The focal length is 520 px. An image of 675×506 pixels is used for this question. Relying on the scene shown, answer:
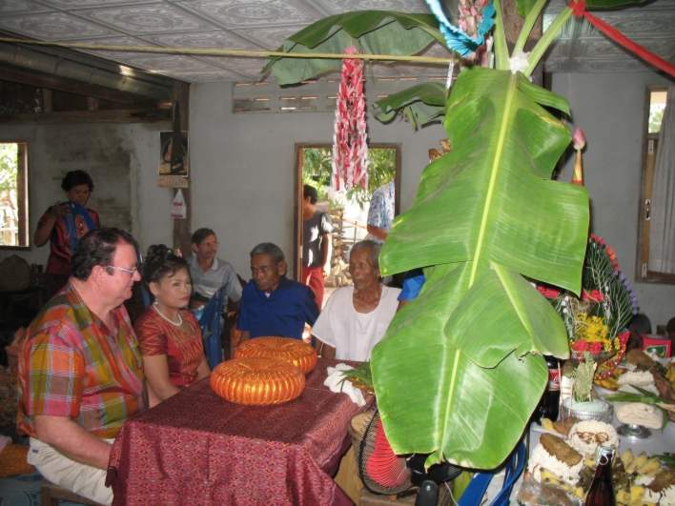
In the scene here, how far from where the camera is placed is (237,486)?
1.87 meters

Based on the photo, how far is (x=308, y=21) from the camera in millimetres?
3906

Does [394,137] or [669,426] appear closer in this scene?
[669,426]

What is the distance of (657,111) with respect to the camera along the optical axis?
5316 mm

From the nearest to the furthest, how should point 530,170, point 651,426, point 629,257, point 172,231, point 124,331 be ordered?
point 530,170
point 651,426
point 124,331
point 629,257
point 172,231

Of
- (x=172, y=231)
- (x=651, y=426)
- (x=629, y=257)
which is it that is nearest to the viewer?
(x=651, y=426)

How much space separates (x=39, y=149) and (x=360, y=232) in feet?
18.5

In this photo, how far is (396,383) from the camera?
3.55ft

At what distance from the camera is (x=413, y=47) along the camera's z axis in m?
2.50

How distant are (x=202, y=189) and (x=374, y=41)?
4.29m

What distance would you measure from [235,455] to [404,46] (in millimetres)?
1955

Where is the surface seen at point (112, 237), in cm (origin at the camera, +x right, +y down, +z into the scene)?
(-104, -7, 242)

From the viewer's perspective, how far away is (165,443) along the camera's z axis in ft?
6.28

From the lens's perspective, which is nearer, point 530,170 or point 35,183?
point 530,170

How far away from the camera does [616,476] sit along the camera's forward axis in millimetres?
1692

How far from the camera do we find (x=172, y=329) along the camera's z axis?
2.98m

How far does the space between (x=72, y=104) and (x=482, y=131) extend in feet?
23.9

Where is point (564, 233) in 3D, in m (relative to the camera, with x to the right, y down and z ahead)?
(0.48, -0.04, 1.11)

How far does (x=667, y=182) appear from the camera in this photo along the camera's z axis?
16.3 feet

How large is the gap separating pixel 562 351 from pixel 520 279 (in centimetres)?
18

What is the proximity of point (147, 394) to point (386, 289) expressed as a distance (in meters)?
1.76

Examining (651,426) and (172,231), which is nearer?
(651,426)

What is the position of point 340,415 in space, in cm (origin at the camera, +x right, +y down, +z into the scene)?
(1, 66, 212)
